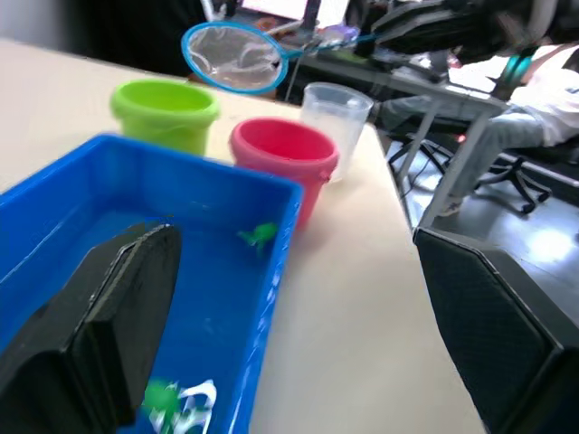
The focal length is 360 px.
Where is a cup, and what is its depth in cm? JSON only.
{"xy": [334, 112], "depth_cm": 42.3}
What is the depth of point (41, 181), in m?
0.23
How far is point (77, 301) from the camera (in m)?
0.06
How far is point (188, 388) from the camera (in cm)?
18.8
